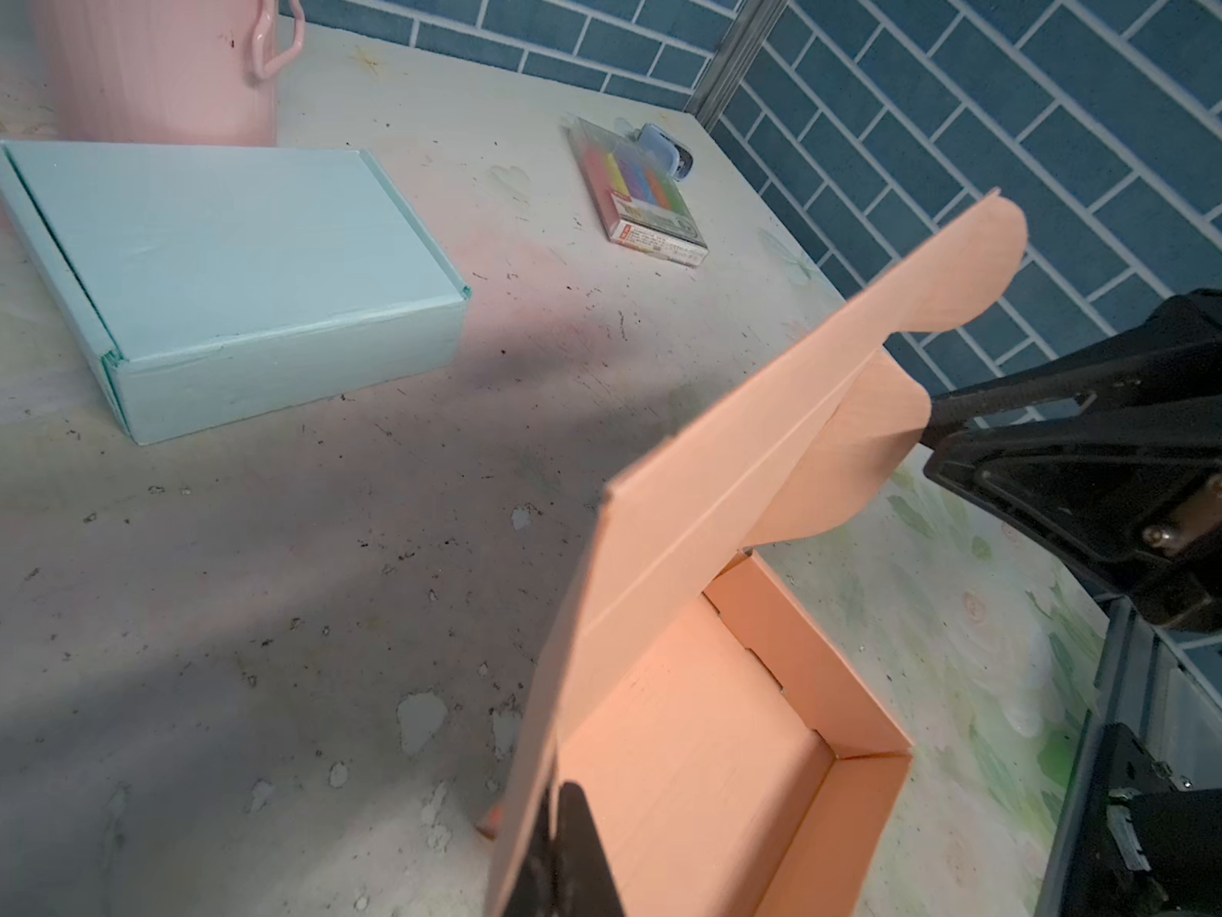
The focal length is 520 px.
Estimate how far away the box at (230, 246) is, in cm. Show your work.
Physical size: about 15.6 cm
Edges: (53, 293), (405, 201)
Size in the image = sqrt((405 - 53)^2 + (293 - 201)^2) = 364 px
Depth = focal length * physical size / size in the image = 520 * 15.6 / 364 = 22.3 cm
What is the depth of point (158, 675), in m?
0.172
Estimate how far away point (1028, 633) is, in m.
0.433
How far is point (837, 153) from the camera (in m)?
0.643
